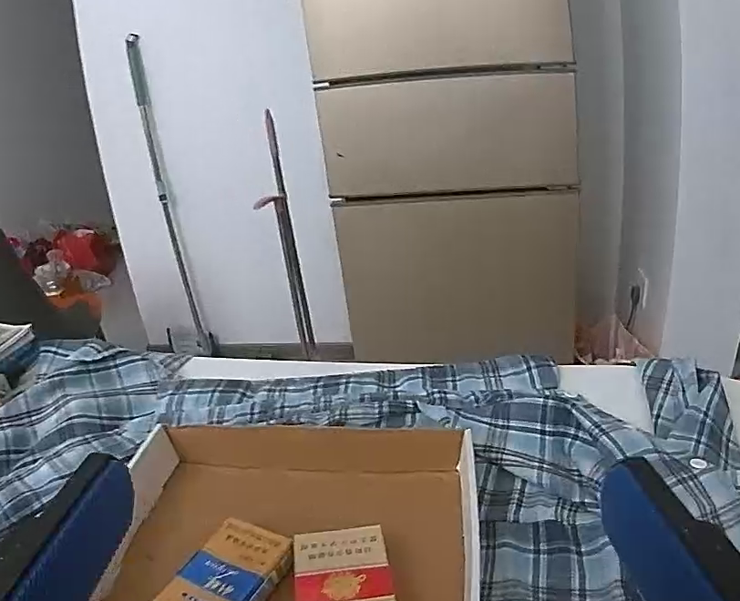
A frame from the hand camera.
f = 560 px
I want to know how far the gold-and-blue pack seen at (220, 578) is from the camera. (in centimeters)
30.1 cm
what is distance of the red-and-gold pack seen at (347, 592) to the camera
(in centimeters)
28.5 cm
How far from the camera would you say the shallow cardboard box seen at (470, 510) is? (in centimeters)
31.4 cm
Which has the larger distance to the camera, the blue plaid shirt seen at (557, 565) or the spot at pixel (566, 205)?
the spot at pixel (566, 205)
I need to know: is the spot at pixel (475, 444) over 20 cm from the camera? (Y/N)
Y
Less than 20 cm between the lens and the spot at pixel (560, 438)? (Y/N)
N
